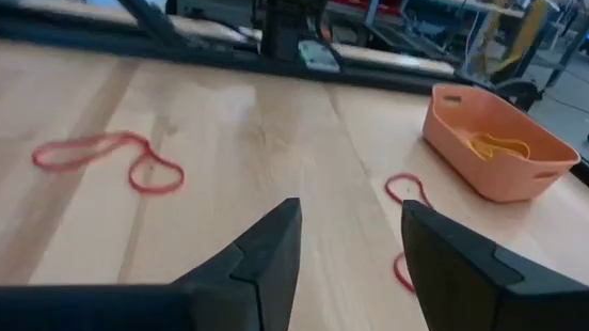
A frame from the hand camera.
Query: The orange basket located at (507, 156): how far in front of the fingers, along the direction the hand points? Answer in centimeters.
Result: 20.0
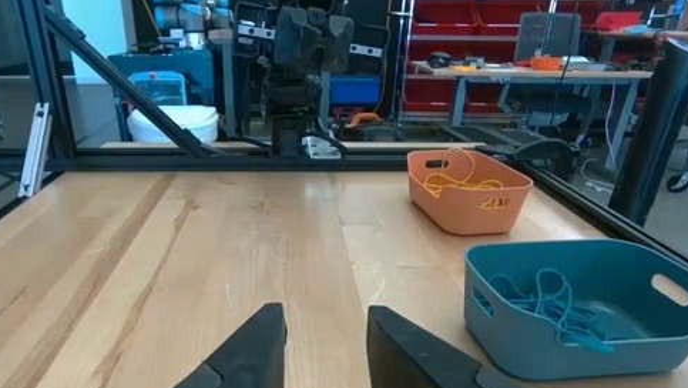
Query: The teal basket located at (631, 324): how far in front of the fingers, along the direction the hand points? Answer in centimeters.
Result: 22.1
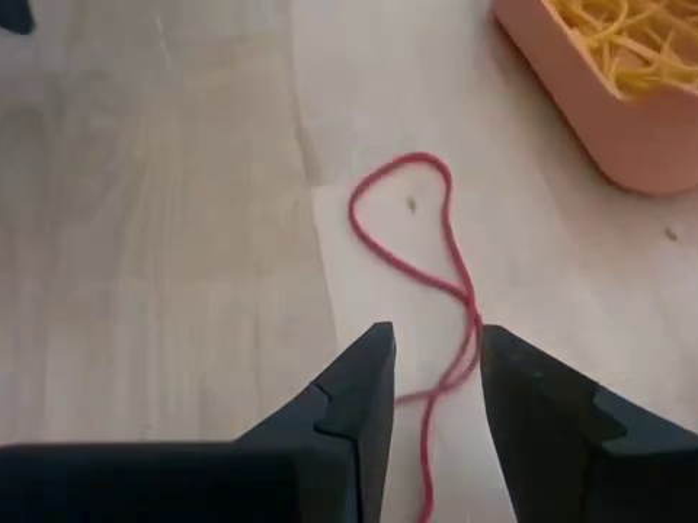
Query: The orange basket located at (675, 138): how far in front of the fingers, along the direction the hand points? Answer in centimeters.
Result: 6.5
